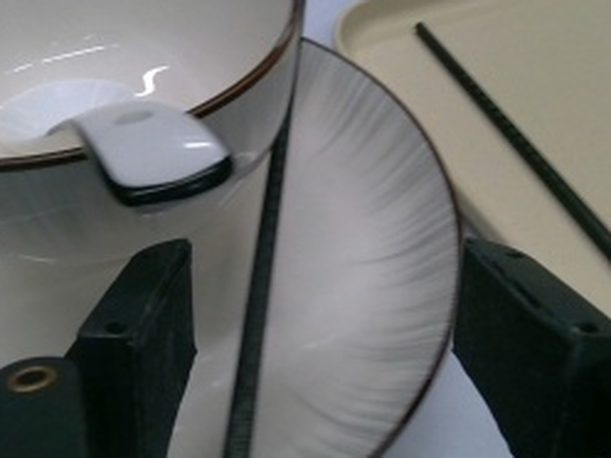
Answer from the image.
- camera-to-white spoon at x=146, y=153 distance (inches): 2.9
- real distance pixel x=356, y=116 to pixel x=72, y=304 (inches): 4.2
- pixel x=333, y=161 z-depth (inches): 7.2
